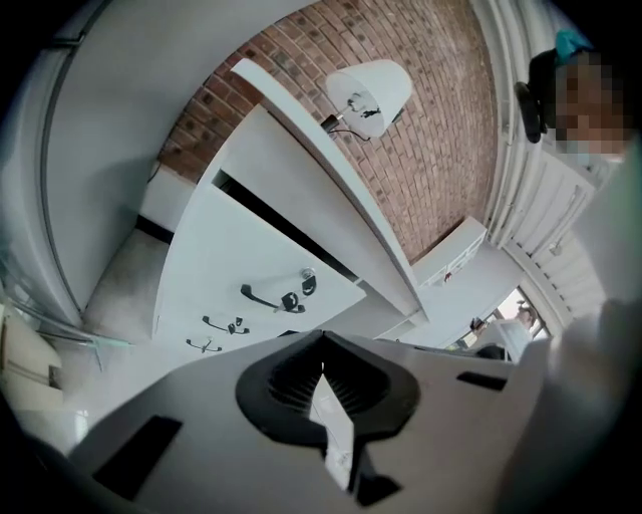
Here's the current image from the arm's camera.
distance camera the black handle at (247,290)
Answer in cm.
It's about 18.5 cm away.

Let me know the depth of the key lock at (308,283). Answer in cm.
Close to 18.6 cm.

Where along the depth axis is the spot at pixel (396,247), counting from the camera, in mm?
Approximately 192 mm.

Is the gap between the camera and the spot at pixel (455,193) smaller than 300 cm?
yes

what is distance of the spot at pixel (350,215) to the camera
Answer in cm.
21.2 cm.

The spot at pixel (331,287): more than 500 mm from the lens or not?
no

